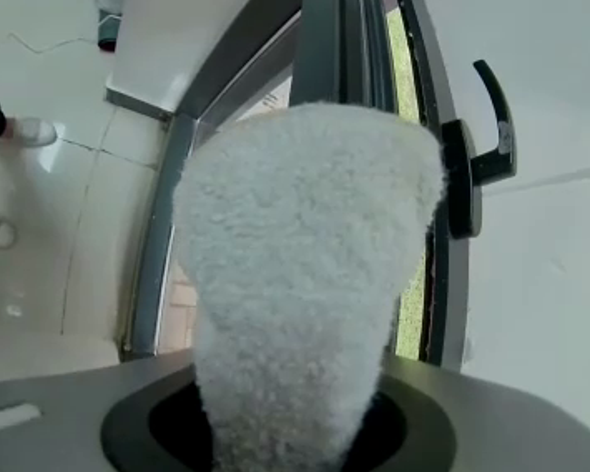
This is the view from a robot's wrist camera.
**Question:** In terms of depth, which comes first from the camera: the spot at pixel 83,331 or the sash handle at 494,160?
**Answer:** sash handle at 494,160

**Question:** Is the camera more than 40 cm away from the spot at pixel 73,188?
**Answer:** Yes.

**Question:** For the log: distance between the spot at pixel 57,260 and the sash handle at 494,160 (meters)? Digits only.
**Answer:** 1.076

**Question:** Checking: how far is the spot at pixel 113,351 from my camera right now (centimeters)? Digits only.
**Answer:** 75.0

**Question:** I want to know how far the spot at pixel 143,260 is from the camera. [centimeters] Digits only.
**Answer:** 73.9

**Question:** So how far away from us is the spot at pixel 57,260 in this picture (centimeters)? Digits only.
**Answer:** 64.7

